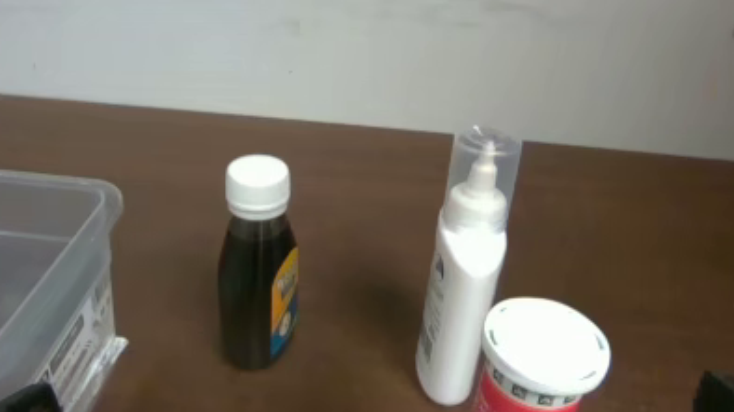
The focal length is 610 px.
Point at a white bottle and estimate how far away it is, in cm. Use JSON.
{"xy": [474, 241], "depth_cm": 27.0}
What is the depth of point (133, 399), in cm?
30.2
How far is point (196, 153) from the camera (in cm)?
54.5
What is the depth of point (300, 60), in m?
0.603
